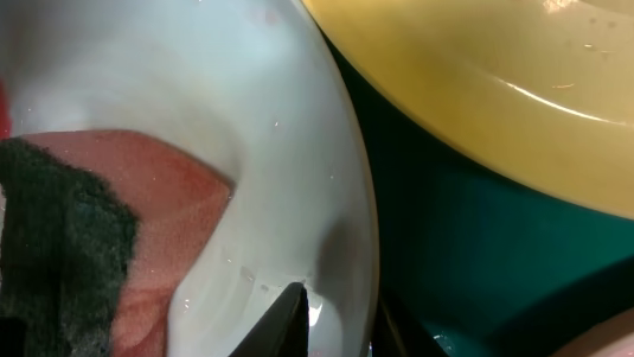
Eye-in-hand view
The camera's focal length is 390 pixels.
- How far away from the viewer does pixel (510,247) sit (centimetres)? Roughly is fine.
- ~9 cm
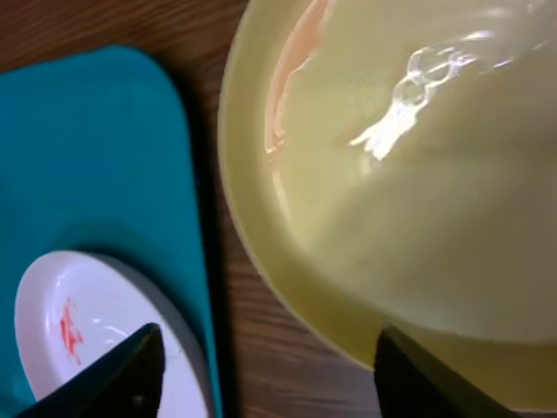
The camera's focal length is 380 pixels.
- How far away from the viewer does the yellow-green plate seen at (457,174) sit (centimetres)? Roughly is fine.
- ~15 cm
